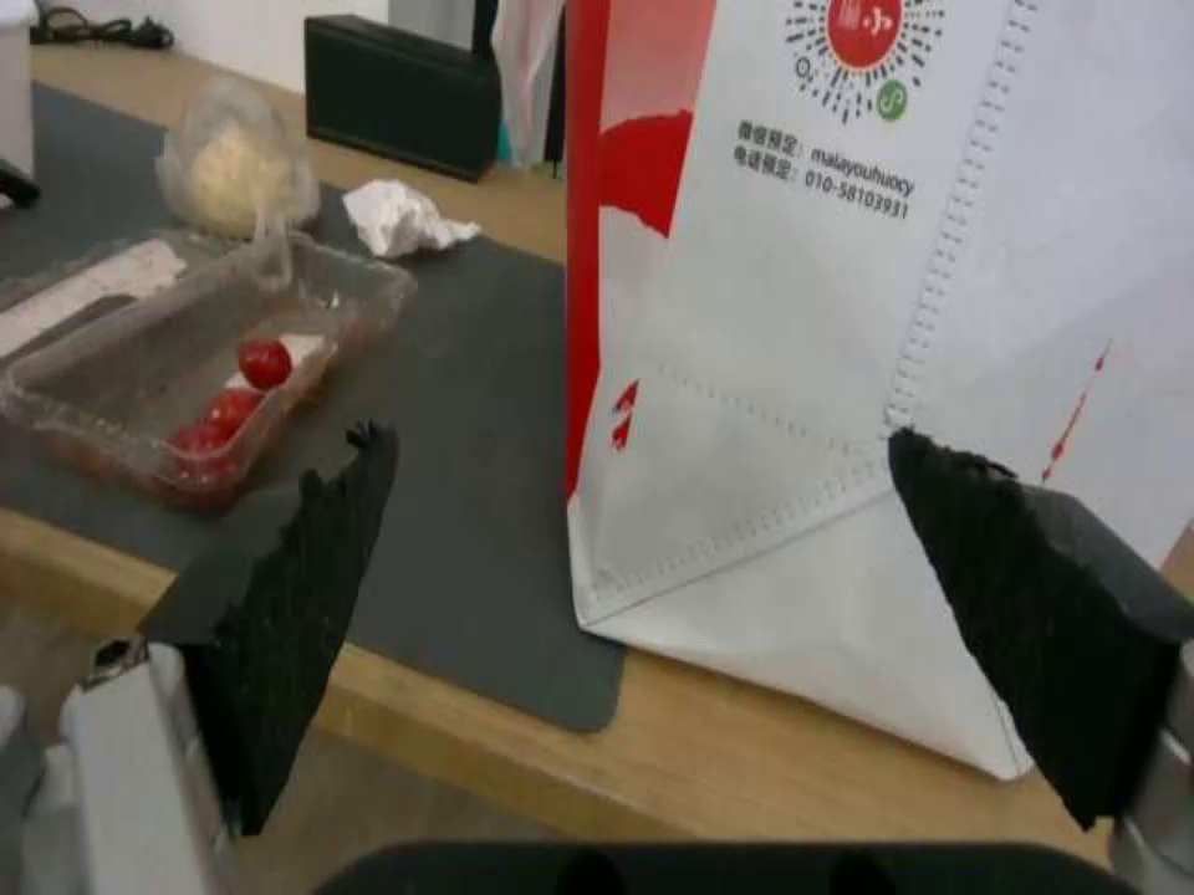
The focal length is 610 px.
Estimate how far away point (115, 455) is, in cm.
24.5
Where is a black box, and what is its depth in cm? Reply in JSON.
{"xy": [399, 95], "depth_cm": 67.7}
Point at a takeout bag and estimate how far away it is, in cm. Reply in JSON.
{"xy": [860, 219], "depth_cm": 18.9}
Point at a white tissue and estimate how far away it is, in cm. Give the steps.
Location: (396, 219)
Edges: (406, 186), (418, 248)
Size in pixels = sqrt((418 - 406)^2 + (248 - 186)^2) = 63 px
Physical size ≈ 5.0 cm
Distance = focal length * physical size / size in pixels = 610 * 5.0 / 63 = 48.4 cm
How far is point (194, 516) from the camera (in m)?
0.27
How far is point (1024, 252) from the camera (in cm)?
18.2
